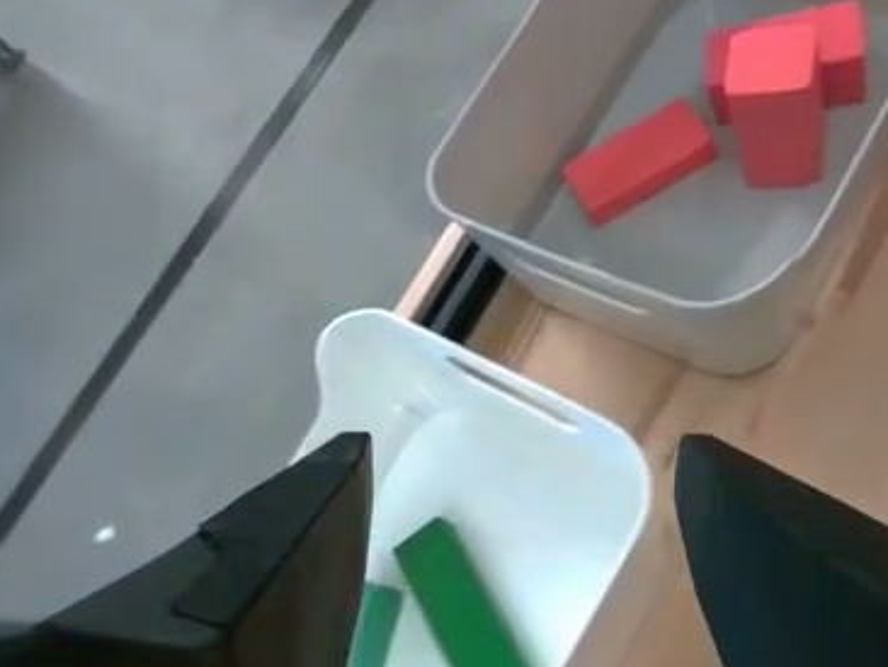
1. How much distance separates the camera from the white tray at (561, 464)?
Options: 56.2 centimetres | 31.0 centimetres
31.0 centimetres
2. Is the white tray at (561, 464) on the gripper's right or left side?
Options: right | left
right
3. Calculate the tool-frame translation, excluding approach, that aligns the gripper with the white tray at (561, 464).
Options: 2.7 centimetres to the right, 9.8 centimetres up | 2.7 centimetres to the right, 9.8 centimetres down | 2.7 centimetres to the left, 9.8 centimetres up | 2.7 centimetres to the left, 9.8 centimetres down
2.7 centimetres to the right, 9.8 centimetres down
